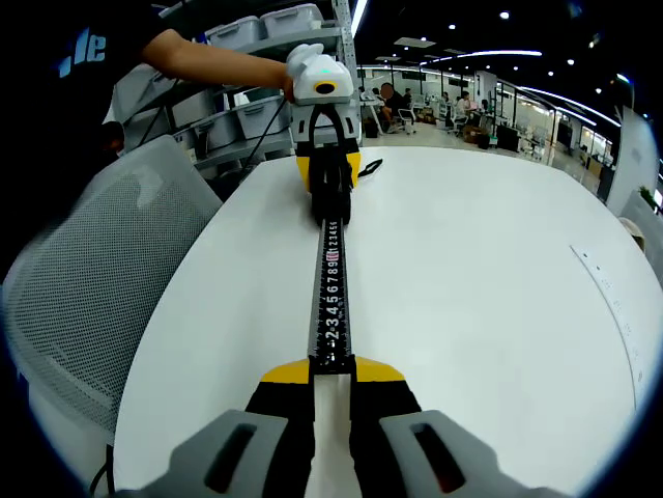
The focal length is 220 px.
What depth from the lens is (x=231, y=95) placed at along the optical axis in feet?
6.63

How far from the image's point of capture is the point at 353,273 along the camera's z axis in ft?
0.67

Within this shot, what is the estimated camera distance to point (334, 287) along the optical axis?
17.0 cm

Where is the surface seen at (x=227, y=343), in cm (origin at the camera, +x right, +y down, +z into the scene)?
(-9.1, 7.3, 15.8)

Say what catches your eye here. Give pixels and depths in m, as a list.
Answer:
- blade (332,301): 0.161 m
- case (329,187): 0.235 m

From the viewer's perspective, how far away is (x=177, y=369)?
0.14 m

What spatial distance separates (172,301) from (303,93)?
0.948 ft

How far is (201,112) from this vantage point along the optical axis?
5.327ft

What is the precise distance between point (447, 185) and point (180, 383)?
448 mm

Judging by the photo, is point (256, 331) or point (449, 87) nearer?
point (256, 331)

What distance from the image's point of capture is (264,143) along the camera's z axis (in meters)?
0.95

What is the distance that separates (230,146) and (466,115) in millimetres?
4975

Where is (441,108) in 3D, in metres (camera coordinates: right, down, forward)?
(2.654, -3.718, 4.070)

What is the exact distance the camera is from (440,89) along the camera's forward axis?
4092 millimetres

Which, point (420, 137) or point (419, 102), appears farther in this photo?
point (419, 102)

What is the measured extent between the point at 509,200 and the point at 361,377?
389mm

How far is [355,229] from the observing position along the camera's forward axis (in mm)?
256
